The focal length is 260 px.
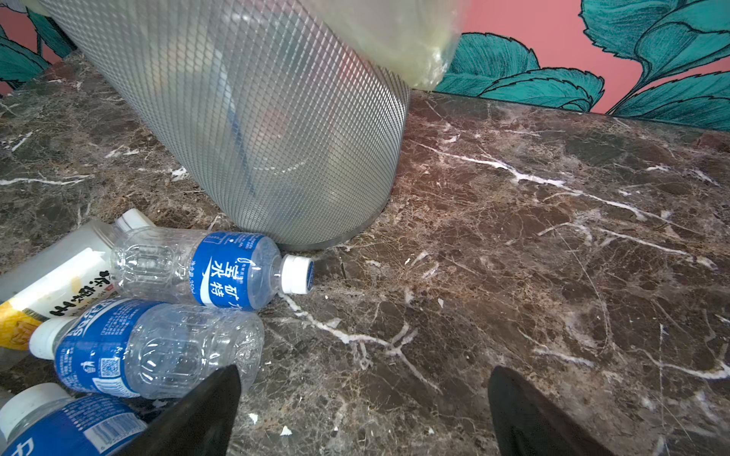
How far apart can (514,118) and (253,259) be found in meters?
0.40

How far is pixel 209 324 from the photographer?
0.18 meters

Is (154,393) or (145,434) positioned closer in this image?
(145,434)

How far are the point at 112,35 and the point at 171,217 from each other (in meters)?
0.23

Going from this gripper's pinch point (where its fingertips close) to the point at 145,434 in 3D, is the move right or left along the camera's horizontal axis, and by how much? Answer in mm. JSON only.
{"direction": "left", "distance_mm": 53}

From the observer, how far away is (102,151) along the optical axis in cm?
36.0

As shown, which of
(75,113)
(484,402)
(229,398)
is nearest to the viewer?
(229,398)

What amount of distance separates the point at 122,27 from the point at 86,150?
0.39 metres

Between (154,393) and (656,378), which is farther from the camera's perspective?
(656,378)

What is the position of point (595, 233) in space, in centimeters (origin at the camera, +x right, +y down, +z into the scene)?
(25.5, -0.2, 27.8)

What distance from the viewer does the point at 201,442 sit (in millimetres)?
76

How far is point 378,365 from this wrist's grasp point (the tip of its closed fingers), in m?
0.14

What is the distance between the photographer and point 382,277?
10.16 inches

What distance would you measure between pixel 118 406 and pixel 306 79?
23.8 cm

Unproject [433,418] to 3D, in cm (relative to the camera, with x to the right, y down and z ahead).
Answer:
(5.6, 13.3, 20.0)

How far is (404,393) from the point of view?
20.8cm

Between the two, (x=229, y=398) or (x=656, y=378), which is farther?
(x=656, y=378)

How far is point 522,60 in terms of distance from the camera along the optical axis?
1.266 ft

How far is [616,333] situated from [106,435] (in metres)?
0.39

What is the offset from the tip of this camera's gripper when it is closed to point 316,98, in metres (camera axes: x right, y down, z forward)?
(-0.024, -0.122, 0.048)

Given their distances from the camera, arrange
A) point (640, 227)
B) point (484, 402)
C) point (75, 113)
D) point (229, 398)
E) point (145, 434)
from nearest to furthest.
point (145, 434) < point (229, 398) < point (484, 402) < point (640, 227) < point (75, 113)

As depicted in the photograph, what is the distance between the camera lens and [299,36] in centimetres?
11.5

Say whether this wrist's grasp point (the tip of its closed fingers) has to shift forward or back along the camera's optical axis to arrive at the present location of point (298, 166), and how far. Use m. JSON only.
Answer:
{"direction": "forward", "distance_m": 0.084}

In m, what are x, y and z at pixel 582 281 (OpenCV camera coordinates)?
(0.218, 0.042, 0.252)

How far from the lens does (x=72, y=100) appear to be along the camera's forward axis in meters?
0.42

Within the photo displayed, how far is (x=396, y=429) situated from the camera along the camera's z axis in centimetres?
19.7
